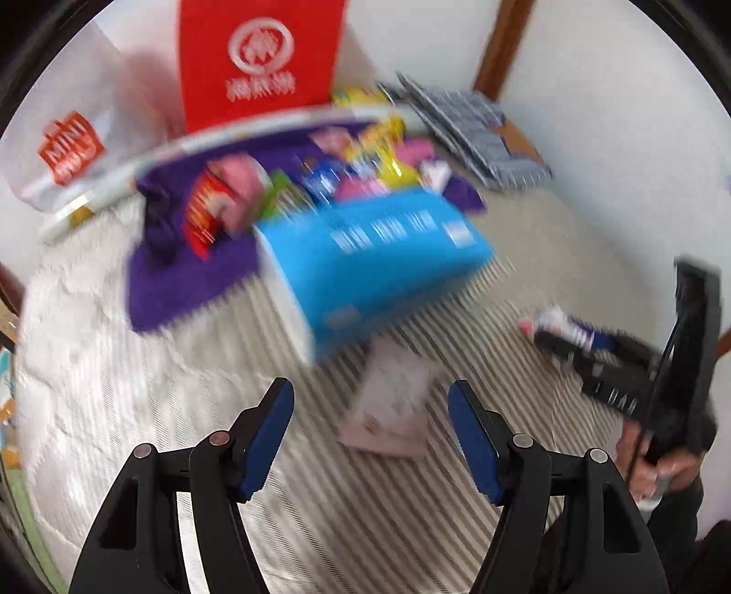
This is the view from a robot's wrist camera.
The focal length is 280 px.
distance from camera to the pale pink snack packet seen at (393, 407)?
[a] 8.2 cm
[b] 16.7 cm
b
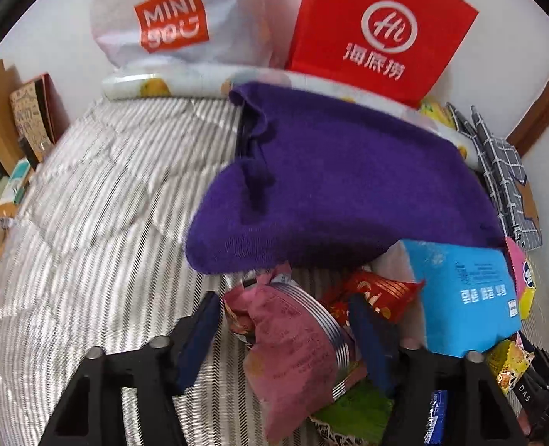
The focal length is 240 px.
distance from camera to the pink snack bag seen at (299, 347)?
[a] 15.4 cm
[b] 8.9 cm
b
